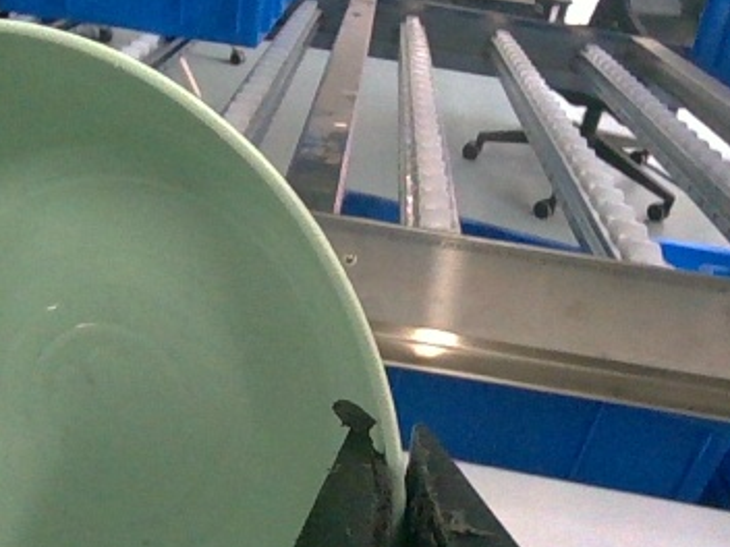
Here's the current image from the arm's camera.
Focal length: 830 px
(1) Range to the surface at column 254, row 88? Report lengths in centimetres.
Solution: Approx. 83.5 cm.
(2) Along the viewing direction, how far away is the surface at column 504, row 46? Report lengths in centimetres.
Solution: Approx. 119.5 cm.
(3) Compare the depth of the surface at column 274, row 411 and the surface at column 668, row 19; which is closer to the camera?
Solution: The surface at column 274, row 411.
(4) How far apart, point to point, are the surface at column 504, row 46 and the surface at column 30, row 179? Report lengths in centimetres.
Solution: Approx. 113.1 cm.
